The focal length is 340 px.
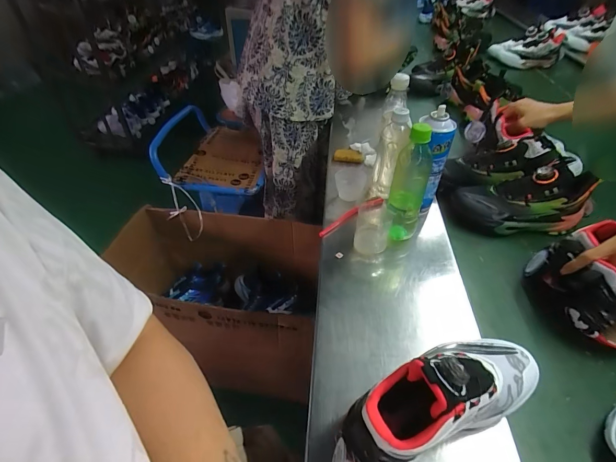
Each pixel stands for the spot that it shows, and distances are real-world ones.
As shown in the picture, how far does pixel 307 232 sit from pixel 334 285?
489 mm

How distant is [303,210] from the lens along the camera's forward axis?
1.163m

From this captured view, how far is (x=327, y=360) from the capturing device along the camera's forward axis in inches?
18.05

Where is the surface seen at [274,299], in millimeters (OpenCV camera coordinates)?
(-111, 224, 1099)

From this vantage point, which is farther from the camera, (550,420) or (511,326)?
(511,326)

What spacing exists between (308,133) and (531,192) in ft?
2.008

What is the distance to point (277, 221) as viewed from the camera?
103.2 centimetres

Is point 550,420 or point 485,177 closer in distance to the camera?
point 550,420

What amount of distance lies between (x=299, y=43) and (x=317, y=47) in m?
0.049

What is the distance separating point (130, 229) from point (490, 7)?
2.299m

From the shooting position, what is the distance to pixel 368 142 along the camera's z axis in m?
0.836

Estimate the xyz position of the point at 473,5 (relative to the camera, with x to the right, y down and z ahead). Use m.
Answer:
(0.988, -1.345, 2.015)

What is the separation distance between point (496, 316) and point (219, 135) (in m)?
1.113

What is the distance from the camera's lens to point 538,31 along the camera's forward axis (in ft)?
4.599

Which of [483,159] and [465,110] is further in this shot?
[465,110]

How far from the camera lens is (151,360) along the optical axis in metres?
0.316

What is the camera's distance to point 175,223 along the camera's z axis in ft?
3.611

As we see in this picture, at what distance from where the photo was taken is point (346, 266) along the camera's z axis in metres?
0.592

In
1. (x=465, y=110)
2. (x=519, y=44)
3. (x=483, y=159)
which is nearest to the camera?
(x=483, y=159)

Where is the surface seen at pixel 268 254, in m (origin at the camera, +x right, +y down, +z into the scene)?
(-0.134, 0.081, 1.152)

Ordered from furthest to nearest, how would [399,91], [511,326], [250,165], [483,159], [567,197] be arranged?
[250,165] → [399,91] → [483,159] → [567,197] → [511,326]

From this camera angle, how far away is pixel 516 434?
1.339 ft

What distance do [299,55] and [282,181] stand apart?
1.183 feet
